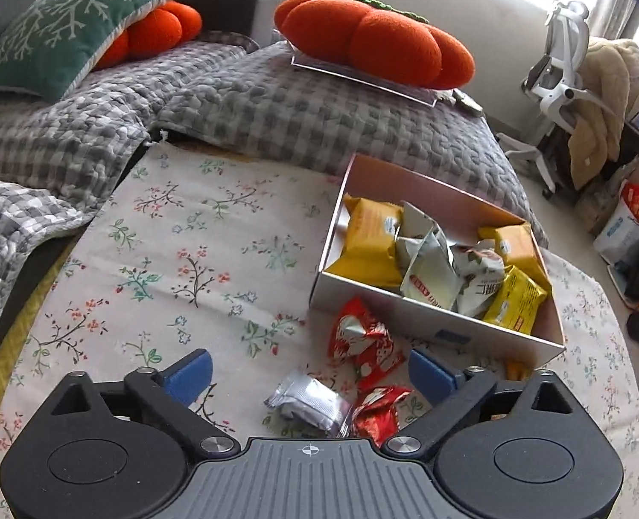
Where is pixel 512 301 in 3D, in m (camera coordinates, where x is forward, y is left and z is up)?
(0.266, -0.187, -0.038)

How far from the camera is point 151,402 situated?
0.071 meters

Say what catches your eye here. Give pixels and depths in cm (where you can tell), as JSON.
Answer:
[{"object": "green pillow", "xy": [63, 32]}, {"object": "grey checked quilt", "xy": [268, 104], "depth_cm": 36.4}, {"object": "open cardboard box", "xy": [435, 317], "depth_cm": 23.3}, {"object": "red packet", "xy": [364, 343], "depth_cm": 21.9}, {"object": "silver packet", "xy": [309, 401], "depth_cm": 19.2}]

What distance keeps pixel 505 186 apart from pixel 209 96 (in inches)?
16.39

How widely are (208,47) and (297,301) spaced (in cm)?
57.3

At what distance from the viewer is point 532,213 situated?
40.7cm

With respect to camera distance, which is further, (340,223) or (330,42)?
(330,42)

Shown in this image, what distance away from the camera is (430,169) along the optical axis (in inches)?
14.87

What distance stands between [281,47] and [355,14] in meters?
0.258

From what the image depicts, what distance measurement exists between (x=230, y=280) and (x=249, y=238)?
0.051 meters

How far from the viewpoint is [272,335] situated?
23.4cm

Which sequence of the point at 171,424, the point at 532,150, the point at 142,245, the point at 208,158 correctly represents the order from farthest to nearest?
1. the point at 532,150
2. the point at 208,158
3. the point at 142,245
4. the point at 171,424

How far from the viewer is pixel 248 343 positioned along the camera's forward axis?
8.91 inches

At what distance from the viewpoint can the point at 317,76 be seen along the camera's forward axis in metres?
0.439

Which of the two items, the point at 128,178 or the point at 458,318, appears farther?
the point at 128,178

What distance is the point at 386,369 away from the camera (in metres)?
0.233

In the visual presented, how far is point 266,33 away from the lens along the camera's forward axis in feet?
2.057

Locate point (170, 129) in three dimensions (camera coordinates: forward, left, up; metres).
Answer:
(0.343, 0.183, 0.165)
